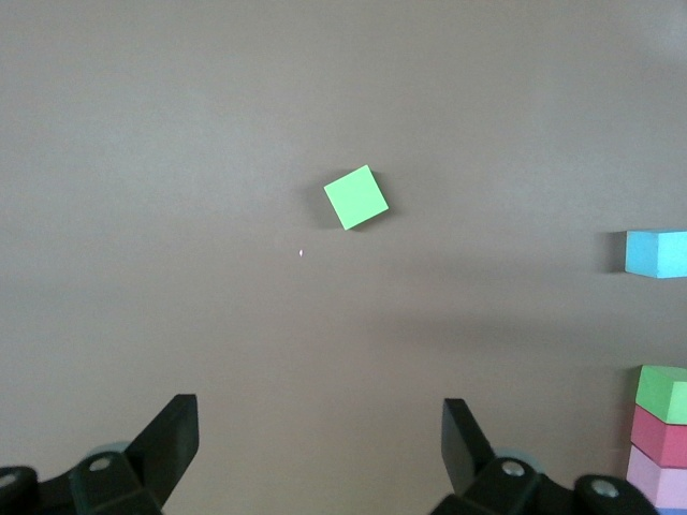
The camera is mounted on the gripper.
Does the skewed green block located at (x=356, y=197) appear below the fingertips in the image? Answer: No.
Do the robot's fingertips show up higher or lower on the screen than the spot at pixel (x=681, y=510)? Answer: The robot's fingertips are higher in the frame.
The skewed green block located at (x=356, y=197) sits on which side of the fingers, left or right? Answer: The answer is right.
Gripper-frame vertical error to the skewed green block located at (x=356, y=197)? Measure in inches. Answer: It's 4.4 inches up in the gripper's frame.
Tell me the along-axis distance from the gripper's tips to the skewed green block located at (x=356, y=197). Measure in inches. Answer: Around 14.4 inches to go.
